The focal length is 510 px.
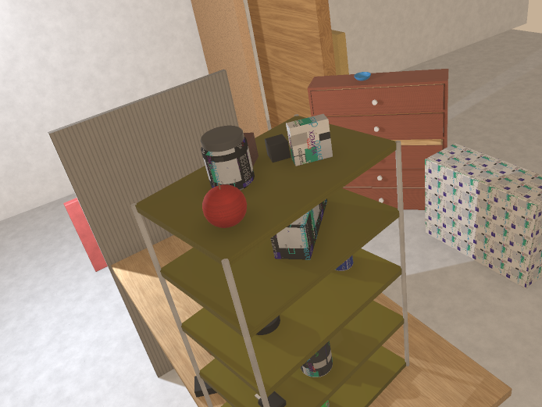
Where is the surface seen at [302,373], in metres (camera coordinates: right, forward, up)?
(0.071, 1.138, -0.380)

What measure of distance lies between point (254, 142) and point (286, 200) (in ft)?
0.59

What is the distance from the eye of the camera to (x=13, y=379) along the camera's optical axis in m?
2.39

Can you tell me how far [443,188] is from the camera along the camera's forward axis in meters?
2.48

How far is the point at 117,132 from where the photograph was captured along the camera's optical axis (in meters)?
1.73

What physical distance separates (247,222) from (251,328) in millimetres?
178

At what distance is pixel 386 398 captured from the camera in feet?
4.07

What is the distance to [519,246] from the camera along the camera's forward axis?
222.2 centimetres

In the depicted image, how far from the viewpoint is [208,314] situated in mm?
1122

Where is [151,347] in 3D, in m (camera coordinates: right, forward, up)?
(-0.502, 2.161, -0.606)

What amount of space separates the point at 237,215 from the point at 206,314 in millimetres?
406

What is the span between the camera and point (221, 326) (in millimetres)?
1083

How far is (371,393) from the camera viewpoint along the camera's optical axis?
124.5 centimetres

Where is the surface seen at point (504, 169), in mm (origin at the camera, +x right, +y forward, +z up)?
(1065, 2310, 156)

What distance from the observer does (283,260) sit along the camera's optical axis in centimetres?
98.2

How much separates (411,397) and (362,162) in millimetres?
648

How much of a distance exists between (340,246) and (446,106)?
1829 mm
